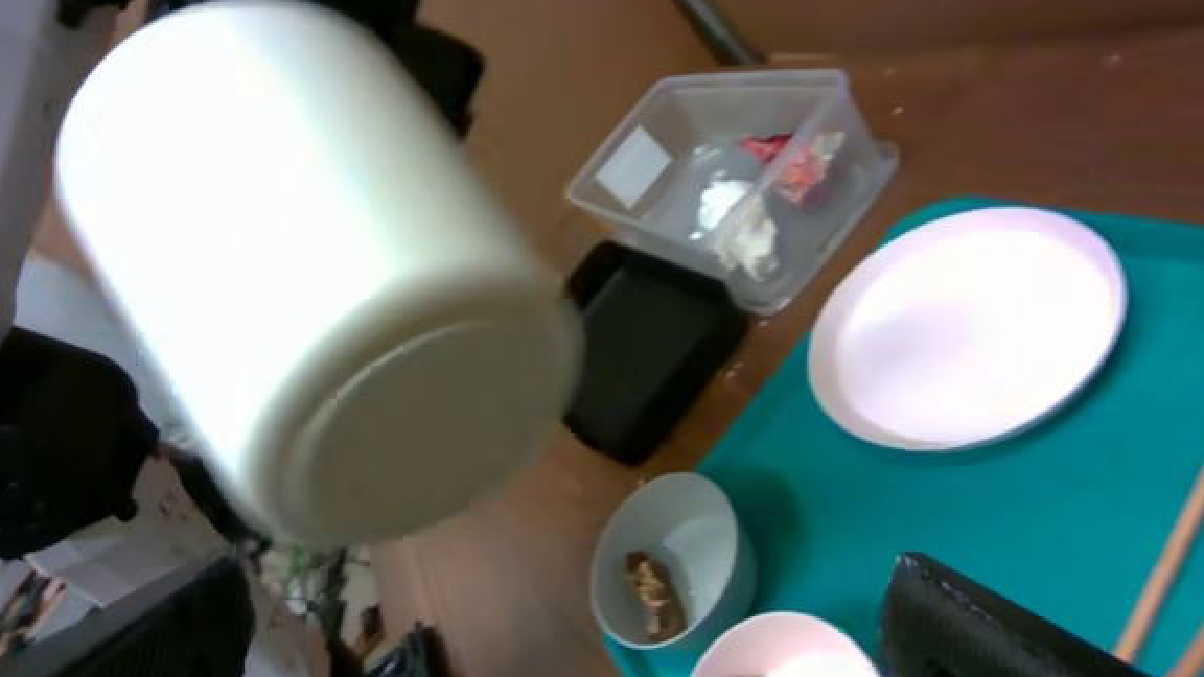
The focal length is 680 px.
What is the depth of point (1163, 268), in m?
0.38
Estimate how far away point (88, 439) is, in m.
0.30
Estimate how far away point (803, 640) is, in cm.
36.1
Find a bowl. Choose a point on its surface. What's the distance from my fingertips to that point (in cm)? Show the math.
Where the fingertips would meet: pixel (563, 586), depth ≈ 9.5 cm
Bowl: pixel (676, 521), depth ≈ 49.8 cm
Forward = object depth - fingertip depth = 49.8 - 9.5 = 40.3 cm
Right of the fingertips ≈ 8.2 cm
Down from the fingertips ≈ 10.0 cm
Distance = sqrt(forward^2 + right^2 + down^2) = sqrt(40.3^2 + 8.2^2 + 10.0^2) = 42.3 cm
